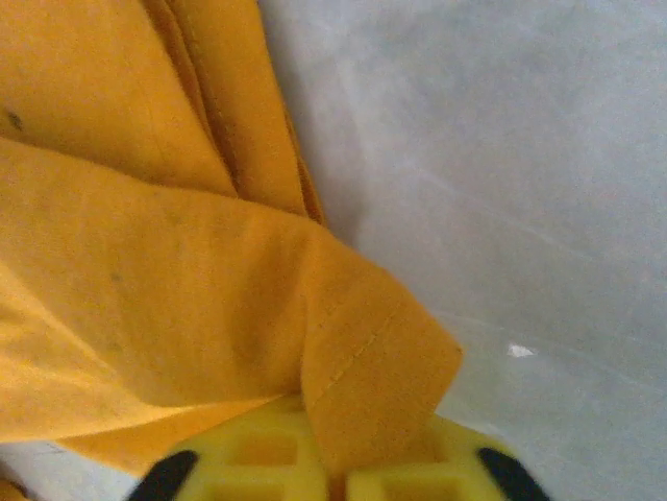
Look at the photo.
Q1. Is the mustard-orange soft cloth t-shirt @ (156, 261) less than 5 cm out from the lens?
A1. Nope.

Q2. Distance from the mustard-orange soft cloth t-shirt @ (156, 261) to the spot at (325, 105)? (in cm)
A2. 4.5 cm.

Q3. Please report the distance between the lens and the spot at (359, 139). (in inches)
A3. 3.0 in.

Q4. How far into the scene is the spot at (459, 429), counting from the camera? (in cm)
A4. 6.8 cm.

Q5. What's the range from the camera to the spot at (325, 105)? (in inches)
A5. 2.9 in.

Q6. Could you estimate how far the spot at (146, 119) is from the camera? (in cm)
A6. 8.4 cm.

